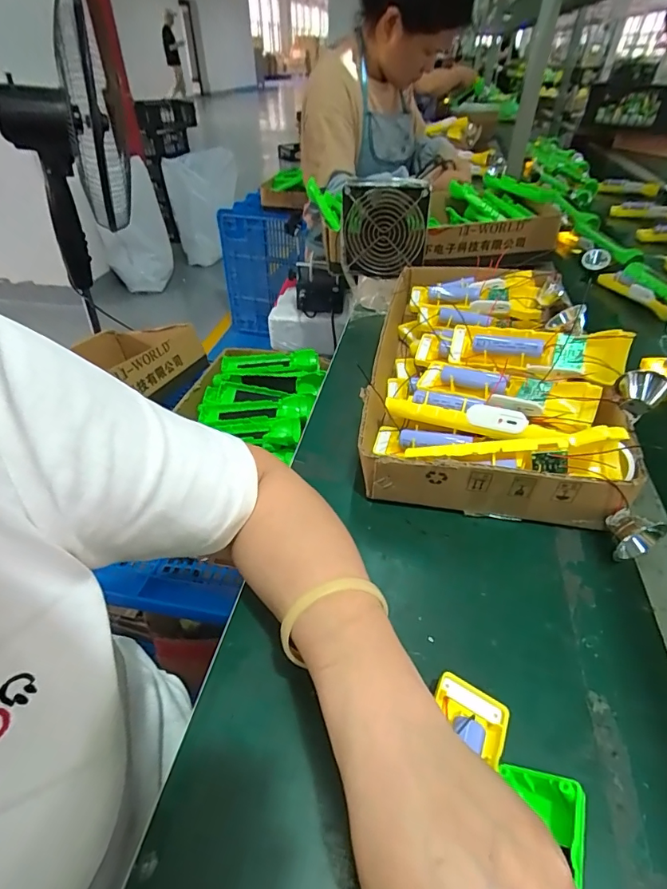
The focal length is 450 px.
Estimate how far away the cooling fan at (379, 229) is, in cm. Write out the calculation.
Edge pixels: (385, 181), (385, 279)
Real size ≈ 14.2 cm
Apparent size = 279 - 181 = 98 px
Distance from the camera = focal length · real size / apparent size = 450 · 14.2 / 98 = 65.2 cm
